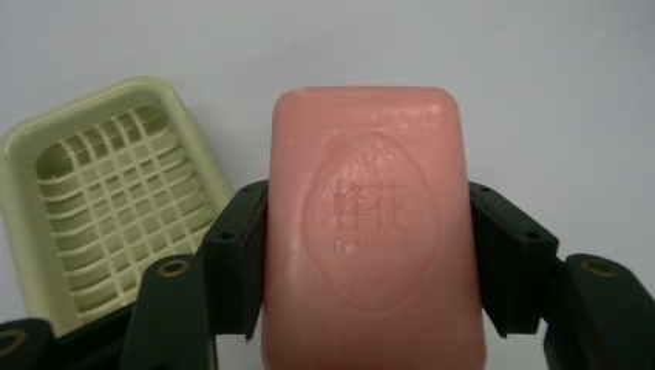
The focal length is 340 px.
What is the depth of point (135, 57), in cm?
21.1
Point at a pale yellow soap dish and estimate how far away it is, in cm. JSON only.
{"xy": [115, 188], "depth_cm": 16.2}
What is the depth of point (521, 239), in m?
0.066
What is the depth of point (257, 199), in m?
0.082
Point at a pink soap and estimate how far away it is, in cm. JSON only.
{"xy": [371, 295], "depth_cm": 6.8}
